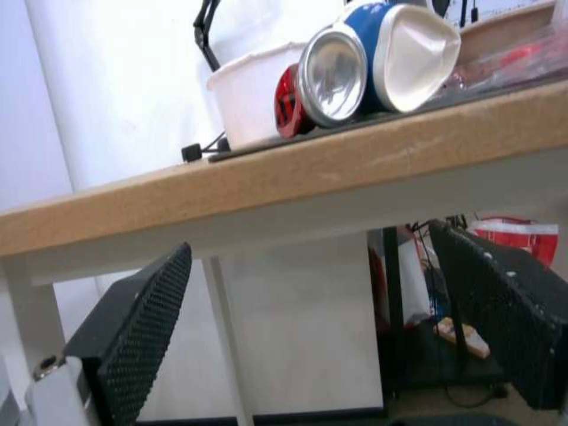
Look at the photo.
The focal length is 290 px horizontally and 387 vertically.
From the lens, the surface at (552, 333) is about 6.4 centimeters away.
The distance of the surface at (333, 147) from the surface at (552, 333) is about 10.3 centimeters.
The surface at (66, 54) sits 85.7 centimeters from the camera.
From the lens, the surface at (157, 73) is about 82.8 centimeters away.
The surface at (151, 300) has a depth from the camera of 8.5 centimeters.
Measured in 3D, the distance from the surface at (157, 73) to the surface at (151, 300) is 87.6 centimeters.
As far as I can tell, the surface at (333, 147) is 14.9 centimeters from the camera.
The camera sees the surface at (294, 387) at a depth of 94.2 centimeters.
